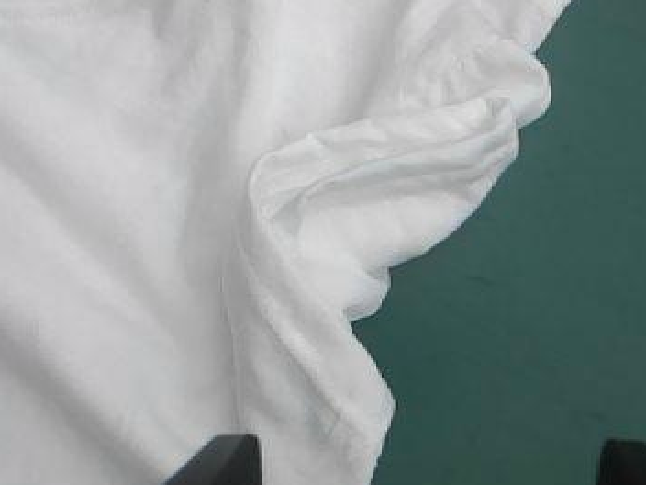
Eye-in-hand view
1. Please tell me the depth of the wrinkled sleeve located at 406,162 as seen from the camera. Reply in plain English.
0.267 metres from the camera.
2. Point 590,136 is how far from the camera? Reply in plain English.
That's 0.308 metres.
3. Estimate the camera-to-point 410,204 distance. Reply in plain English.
It's 0.281 metres away.
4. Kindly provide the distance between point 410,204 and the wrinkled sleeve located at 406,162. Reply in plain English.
About 0.018 metres.
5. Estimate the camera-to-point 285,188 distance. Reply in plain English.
I'd say 0.270 metres.
